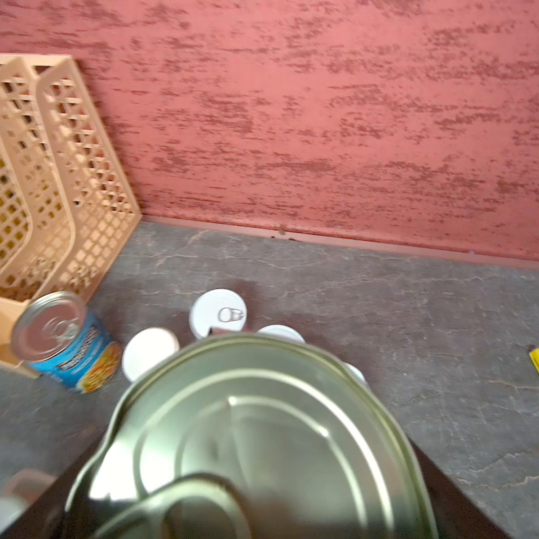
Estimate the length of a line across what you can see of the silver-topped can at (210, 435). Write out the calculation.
Physical size: about 7.5 cm
Endpoints: (105, 435), (405, 435)
Apparent size = 405 - 105 = 300 px
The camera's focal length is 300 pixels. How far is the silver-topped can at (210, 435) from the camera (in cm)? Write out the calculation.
Depth = focal length * physical size / apparent size = 300 * 7.5 / 300 = 7.5 cm
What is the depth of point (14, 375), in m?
0.44
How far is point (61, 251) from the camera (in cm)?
53.6
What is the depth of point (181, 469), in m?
0.07
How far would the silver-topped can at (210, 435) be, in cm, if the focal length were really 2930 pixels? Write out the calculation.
Depth = focal length * physical size / apparent size = 2930 * 7.5 / 300 = 73.2 cm
